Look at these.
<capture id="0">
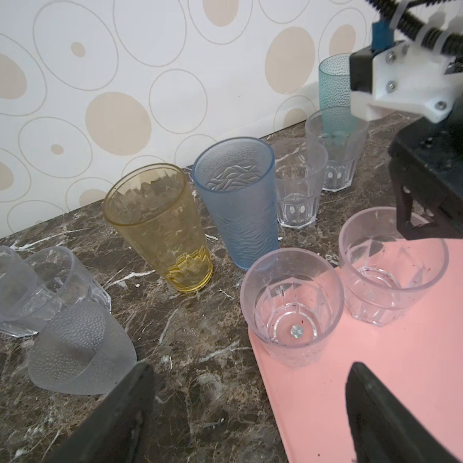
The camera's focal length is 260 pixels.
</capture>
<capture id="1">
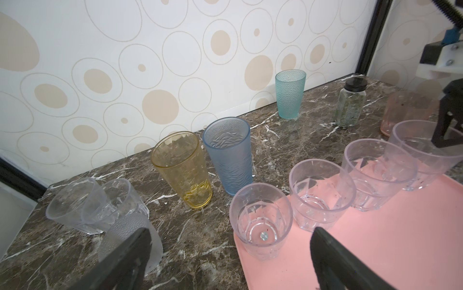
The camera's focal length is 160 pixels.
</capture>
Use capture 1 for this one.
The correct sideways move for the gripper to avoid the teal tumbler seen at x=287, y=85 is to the left.
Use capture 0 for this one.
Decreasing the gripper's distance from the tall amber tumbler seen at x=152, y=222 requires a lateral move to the left.
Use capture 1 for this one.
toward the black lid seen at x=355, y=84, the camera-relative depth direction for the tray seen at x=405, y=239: farther
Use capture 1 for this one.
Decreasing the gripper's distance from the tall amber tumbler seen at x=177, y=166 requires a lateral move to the left.
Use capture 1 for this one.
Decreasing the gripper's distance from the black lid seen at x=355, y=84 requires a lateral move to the right.
